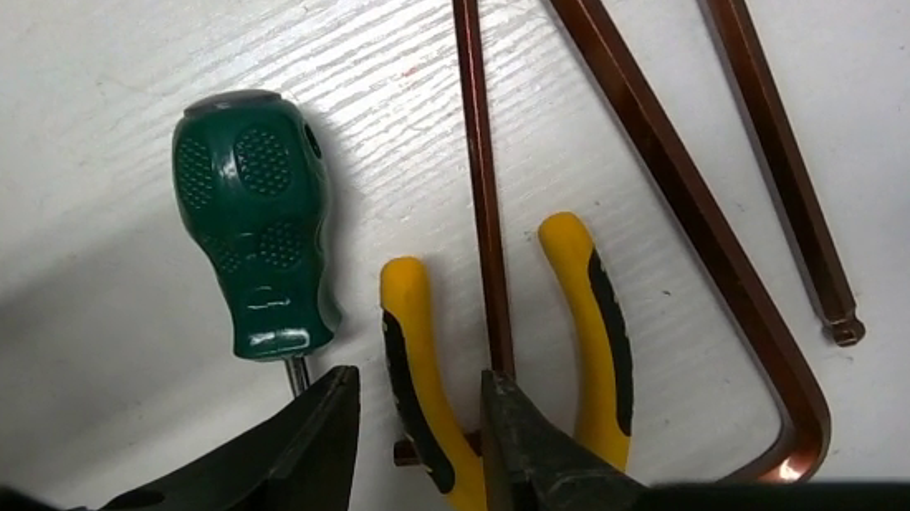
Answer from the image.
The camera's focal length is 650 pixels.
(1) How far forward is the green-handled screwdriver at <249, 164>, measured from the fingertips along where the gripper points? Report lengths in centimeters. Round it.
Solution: about 3 centimeters
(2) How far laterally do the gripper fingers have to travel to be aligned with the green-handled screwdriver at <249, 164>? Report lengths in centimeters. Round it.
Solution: left by 3 centimeters
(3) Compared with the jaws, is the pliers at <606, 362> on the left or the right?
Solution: right
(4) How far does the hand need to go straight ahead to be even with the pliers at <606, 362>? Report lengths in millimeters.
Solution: about 10 millimeters
